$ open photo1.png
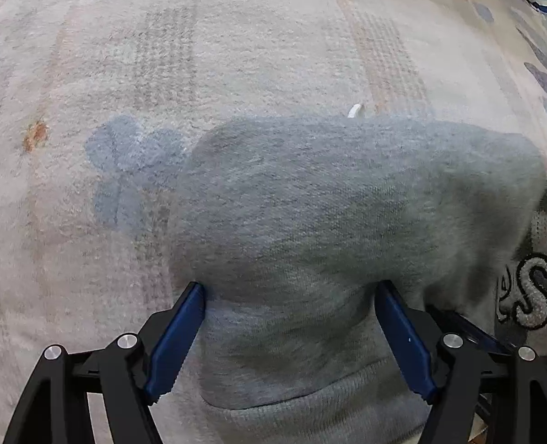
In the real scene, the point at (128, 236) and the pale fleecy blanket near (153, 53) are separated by 15.6 centimeters, point to point.
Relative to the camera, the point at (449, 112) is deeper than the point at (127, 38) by 4.1 centimeters.
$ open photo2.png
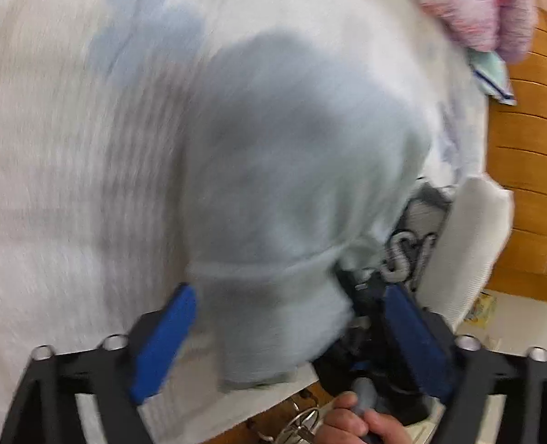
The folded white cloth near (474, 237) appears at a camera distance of 28.3 centimeters.
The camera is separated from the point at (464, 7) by 38.2 centimeters.
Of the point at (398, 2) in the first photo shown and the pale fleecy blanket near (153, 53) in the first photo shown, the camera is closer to the pale fleecy blanket near (153, 53) in the first photo shown.
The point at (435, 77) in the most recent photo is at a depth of 50.7 centimeters.
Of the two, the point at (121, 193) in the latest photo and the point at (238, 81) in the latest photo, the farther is the point at (121, 193) in the latest photo.
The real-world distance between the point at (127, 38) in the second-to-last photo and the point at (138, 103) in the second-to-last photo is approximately 8.1 centimeters.
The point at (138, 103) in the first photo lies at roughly 19.0 centimeters from the camera.
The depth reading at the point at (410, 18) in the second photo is 39.3 centimeters.
